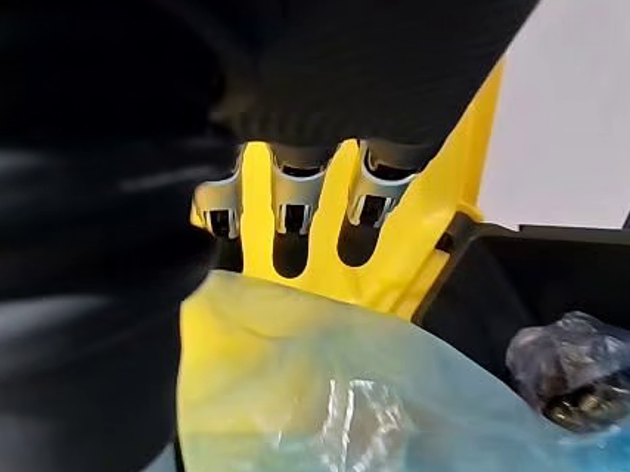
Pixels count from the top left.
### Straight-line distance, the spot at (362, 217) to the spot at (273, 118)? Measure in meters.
0.097 m

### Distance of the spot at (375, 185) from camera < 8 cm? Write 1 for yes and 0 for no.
0

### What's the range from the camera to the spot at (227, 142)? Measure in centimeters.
6.3 cm

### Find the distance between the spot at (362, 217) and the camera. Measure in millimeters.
165 mm

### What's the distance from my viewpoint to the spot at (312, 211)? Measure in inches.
6.6 in

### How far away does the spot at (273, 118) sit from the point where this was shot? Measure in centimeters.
7.2 cm

